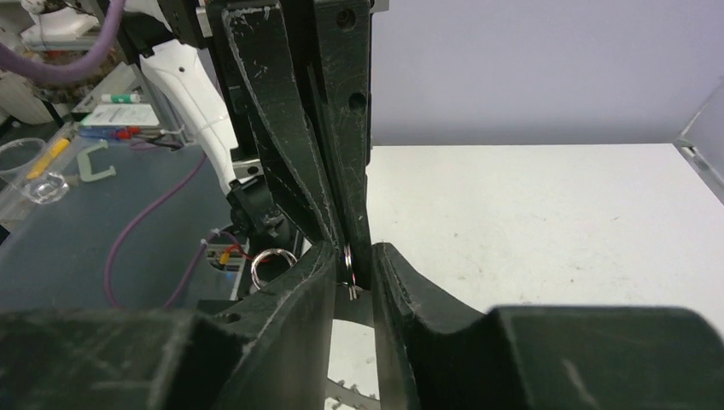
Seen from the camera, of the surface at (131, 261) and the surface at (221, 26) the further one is the surface at (131, 261).
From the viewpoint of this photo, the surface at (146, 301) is 21.0 inches away.
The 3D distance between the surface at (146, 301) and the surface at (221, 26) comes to 20.3 inches.
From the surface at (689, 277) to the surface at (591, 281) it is 5.7 inches.
